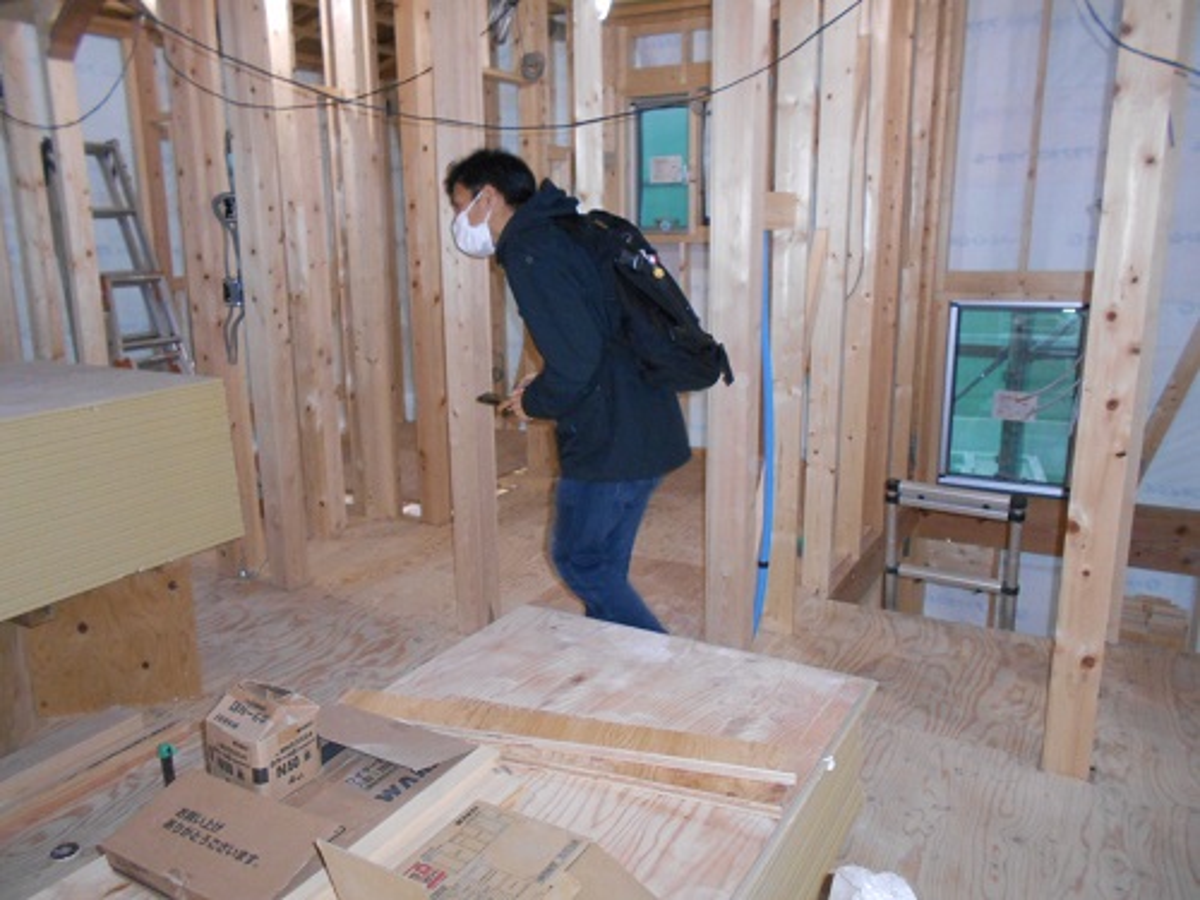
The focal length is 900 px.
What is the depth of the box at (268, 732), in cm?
156.9
